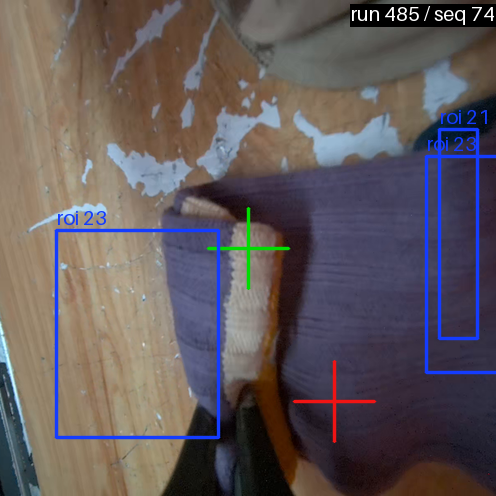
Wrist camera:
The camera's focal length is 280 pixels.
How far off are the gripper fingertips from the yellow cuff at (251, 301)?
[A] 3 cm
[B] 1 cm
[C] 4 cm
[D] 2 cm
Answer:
C
